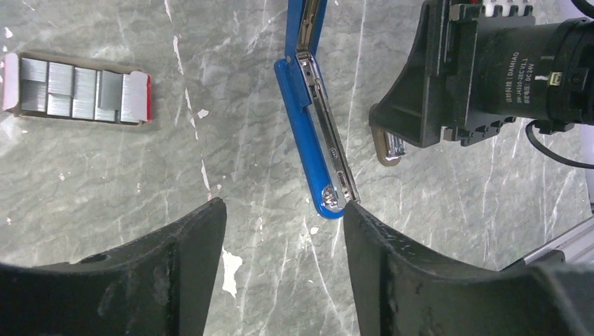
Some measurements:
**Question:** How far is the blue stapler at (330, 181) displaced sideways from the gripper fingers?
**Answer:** right by 0.036 metres

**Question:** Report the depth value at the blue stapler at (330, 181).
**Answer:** 0.266 metres

